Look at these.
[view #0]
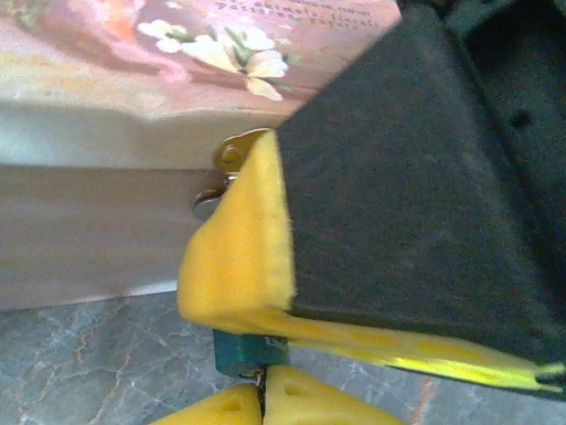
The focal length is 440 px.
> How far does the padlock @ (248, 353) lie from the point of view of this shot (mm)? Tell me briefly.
Roughly 87 mm from the viewpoint.
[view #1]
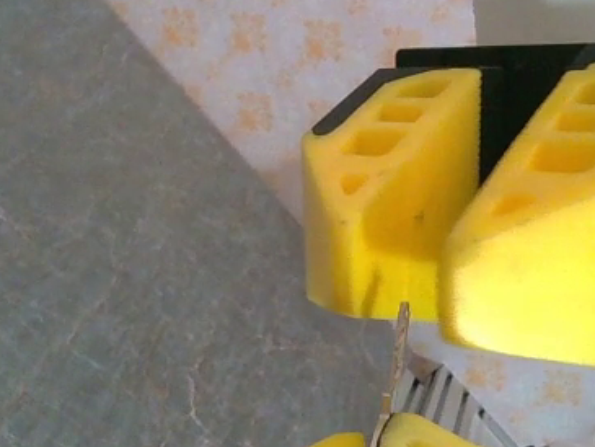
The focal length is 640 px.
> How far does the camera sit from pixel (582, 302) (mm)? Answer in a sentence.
It's roughly 85 mm from the lens.
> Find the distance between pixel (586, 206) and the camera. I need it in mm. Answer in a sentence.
It's about 82 mm away.
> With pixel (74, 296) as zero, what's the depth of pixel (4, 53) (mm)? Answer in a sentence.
Pixel (4, 53) is farther by 124 mm.
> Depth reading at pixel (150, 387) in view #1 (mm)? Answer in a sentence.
Pixel (150, 387) in view #1 sits about 452 mm away.
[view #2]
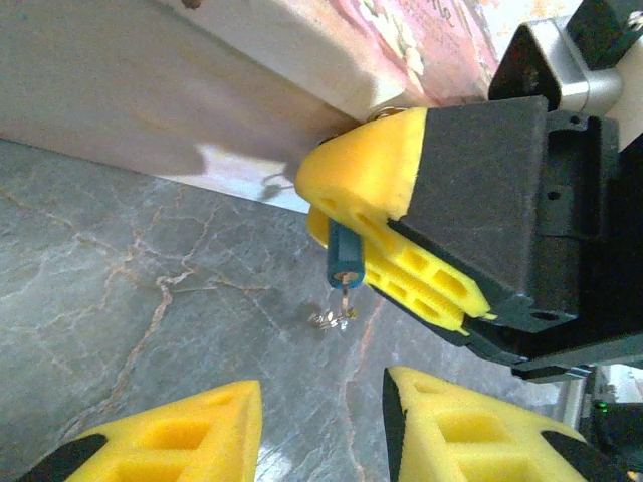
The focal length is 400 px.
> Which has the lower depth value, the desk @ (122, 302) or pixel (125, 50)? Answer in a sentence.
It's pixel (125, 50).
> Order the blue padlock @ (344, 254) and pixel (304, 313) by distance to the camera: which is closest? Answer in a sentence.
Pretty sure it's the blue padlock @ (344, 254).
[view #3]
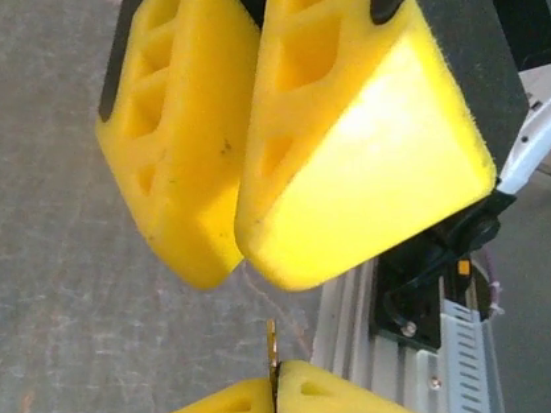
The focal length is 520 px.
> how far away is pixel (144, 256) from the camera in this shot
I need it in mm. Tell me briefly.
450 mm.
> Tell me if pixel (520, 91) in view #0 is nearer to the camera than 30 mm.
no
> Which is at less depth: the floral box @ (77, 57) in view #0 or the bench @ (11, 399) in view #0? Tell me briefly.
The floral box, by the look of it.
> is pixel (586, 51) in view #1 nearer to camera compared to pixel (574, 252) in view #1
no
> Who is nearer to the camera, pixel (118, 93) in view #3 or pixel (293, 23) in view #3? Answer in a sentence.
Pixel (293, 23) in view #3 is closer.
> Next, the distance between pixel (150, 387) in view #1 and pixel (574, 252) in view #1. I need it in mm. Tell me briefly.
~408 mm
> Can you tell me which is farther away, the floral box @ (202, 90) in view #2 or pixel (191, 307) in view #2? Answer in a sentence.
It would be pixel (191, 307) in view #2.
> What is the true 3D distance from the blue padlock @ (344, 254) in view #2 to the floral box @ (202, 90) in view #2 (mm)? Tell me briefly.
Just about 57 mm.
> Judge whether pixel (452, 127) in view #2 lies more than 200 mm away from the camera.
no
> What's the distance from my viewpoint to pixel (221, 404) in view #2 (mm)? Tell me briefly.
About 76 mm from the camera.
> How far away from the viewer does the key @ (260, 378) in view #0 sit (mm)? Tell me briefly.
Roughly 90 mm from the viewpoint.
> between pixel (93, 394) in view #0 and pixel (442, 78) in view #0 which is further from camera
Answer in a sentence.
Pixel (93, 394) in view #0, it's more distant.
